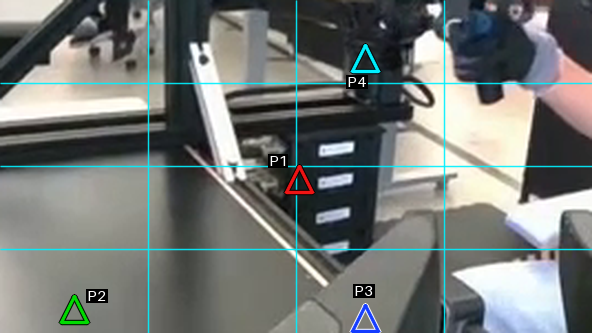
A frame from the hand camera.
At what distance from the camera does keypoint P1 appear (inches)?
Approx. 34.4 inches.
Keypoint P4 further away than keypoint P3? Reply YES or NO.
YES.
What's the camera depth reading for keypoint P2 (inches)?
Approx. 19.0 inches.
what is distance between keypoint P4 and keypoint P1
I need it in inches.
Approx. 6.6 inches.
